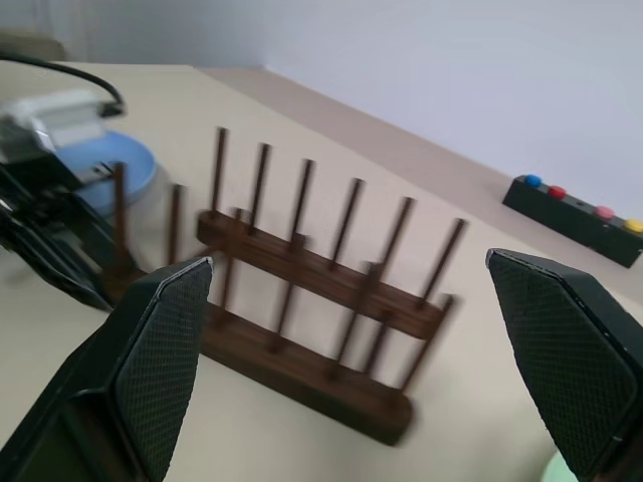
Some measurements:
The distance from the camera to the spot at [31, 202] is 22.3 cm.
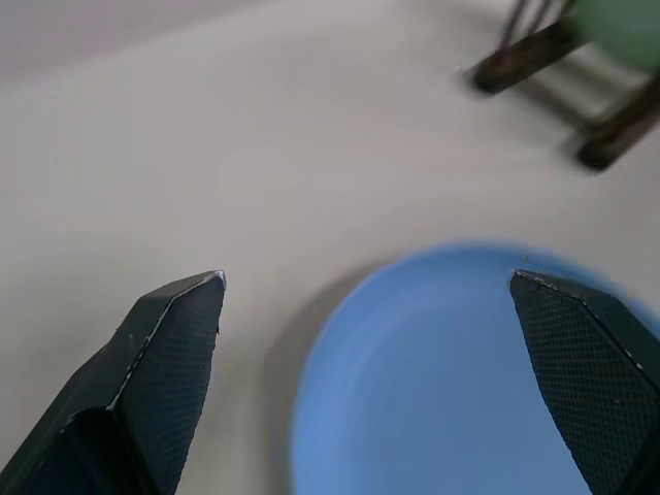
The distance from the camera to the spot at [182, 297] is 7.7 cm.
